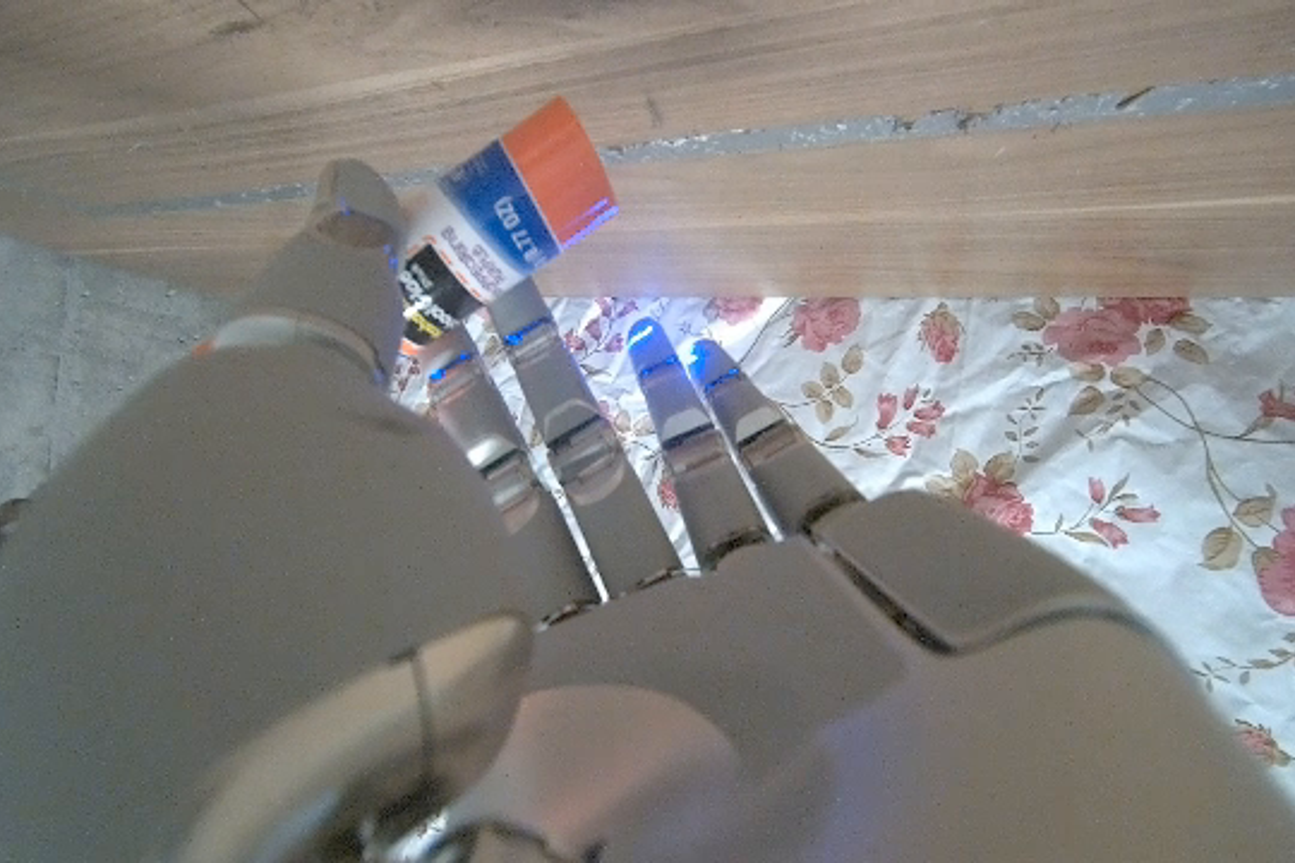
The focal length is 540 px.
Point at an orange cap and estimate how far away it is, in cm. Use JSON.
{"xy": [547, 145], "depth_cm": 11.6}
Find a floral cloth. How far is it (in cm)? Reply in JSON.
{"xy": [1176, 435], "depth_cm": 39.5}
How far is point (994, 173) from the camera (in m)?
0.28
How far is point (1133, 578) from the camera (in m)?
0.40
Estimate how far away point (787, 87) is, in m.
0.23
